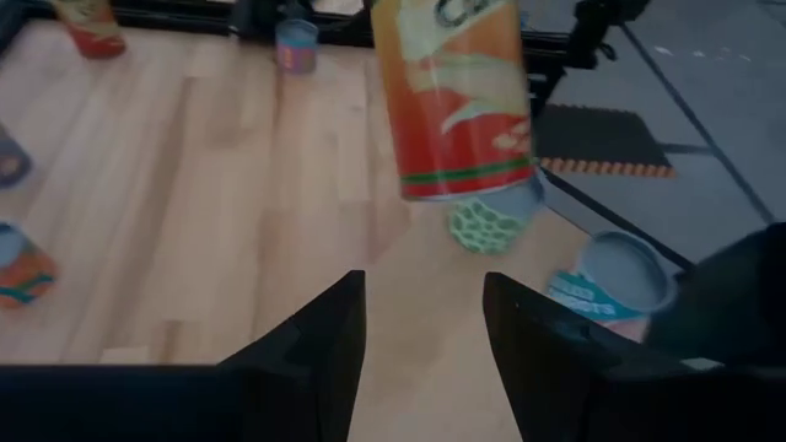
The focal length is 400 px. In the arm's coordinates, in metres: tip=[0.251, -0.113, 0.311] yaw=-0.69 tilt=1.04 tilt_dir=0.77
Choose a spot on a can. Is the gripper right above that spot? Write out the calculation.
Can: pixel (446, 41)
Going straight down, the gripper lands: below the picture
Gap right in the picture ~ 0.010 m
Gap up in the picture ~ 0.114 m
Picture right, in the arm's axes = (cos(yaw), sin(yaw)) = (cos(-0.69), sin(-0.69)) = (0.771, -0.637)
Picture up, in the arm's axes = (-sin(yaw), cos(yaw)) = (0.637, 0.771)
Move = gap right * picture right + gap up * picture up = 0.010 * (0.771, -0.637) + 0.114 * (0.637, 0.771) = (0.080, 0.082) m
New position = tip + move = (0.251, -0.113) + (0.080, 0.082) = (0.331, -0.031) m
Length of the move = sqrt(0.080**2 + 0.082**2) = 0.115 m
Lined up (within 0.02 m)? 0.115 >= 0.02, so no
